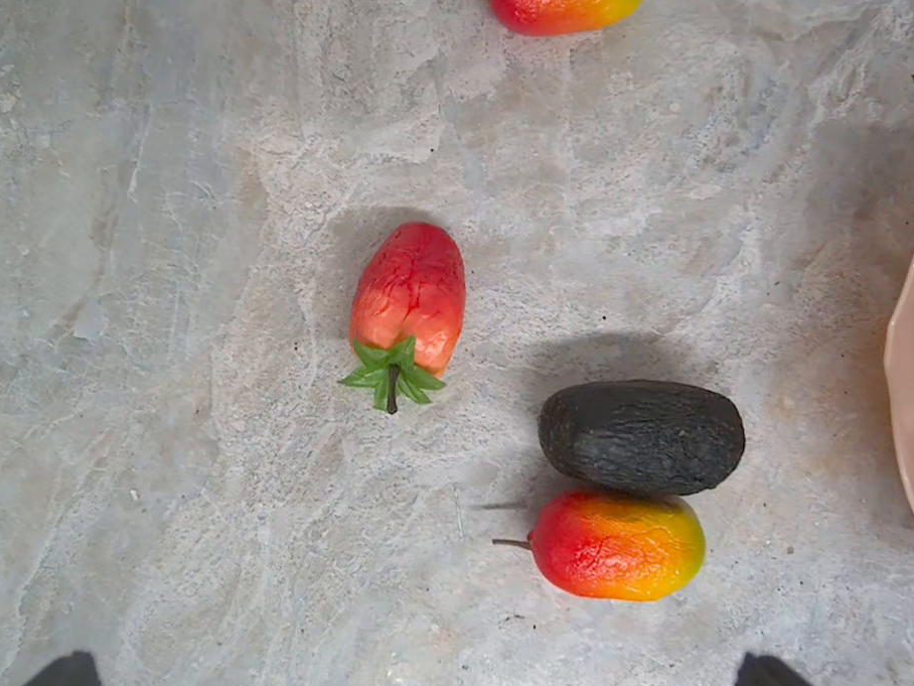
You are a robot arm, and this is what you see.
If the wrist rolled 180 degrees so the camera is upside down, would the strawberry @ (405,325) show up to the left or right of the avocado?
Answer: right
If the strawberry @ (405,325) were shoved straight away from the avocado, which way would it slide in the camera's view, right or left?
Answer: left
